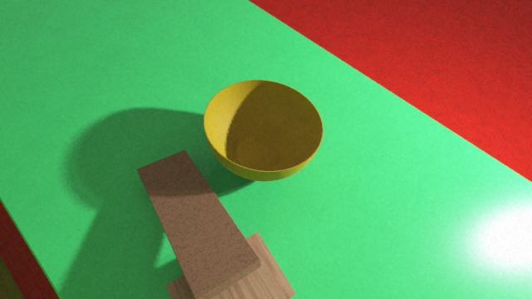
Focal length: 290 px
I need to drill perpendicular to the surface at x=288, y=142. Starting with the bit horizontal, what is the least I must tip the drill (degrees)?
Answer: 47°
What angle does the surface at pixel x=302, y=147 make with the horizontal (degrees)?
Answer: 54°
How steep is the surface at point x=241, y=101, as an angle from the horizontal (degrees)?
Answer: 66°
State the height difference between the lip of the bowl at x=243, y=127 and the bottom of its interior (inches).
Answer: 2.9 inches
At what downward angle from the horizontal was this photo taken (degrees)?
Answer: 54°
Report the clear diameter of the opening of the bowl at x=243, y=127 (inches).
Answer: 5.8 inches
